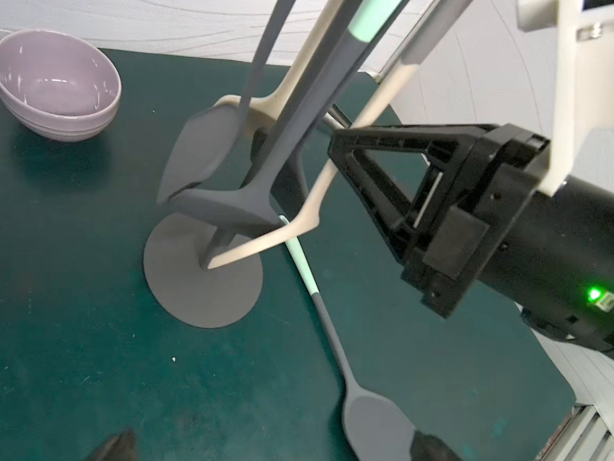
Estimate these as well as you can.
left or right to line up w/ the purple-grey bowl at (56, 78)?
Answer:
left
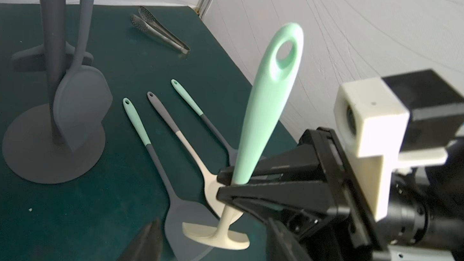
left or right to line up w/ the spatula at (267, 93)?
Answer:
right
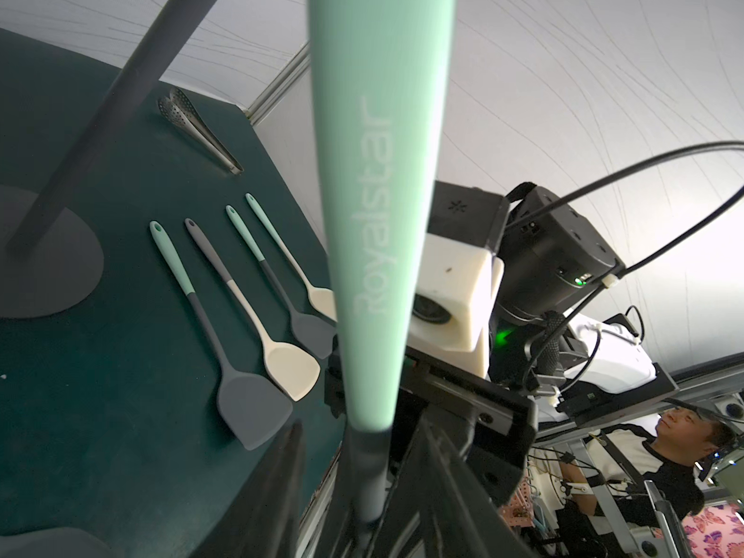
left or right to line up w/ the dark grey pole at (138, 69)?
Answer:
left
